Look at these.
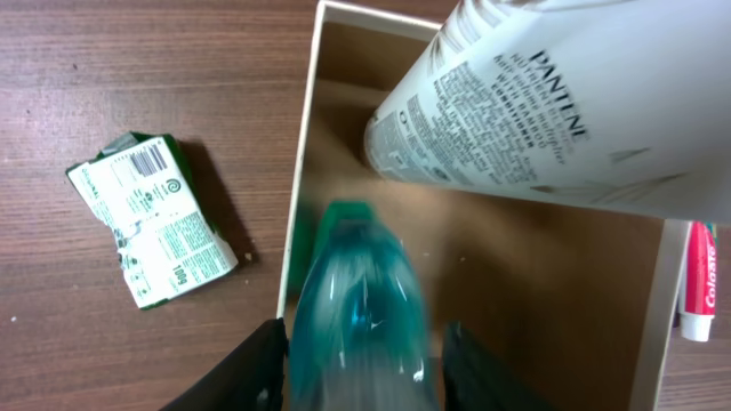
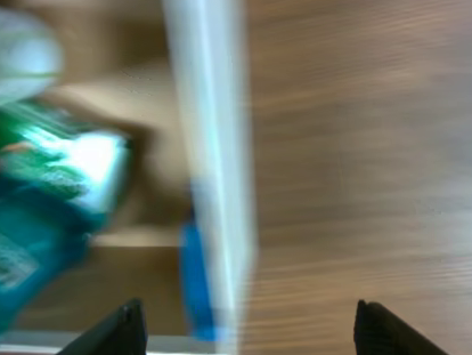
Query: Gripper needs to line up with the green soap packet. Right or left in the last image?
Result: left
